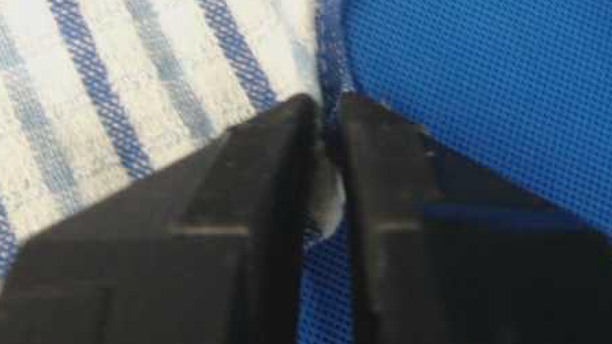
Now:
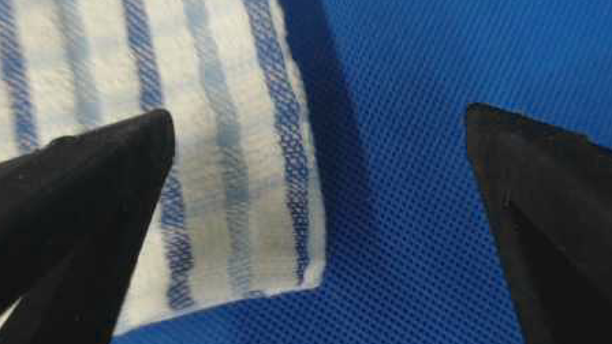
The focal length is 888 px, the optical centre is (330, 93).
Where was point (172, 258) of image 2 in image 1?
out of view
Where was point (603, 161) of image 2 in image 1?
on the gripper
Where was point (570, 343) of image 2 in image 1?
on the gripper
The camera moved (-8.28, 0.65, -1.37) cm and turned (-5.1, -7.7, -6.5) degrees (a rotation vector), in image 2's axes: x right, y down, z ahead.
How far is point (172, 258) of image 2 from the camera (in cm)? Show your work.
Match in image 1: out of view, so can't triangulate
Depth ~ 17.0 cm
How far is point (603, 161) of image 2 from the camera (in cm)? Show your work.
Match in image 1: it moves with the camera, so can't triangulate
Depth ~ 11.3 cm
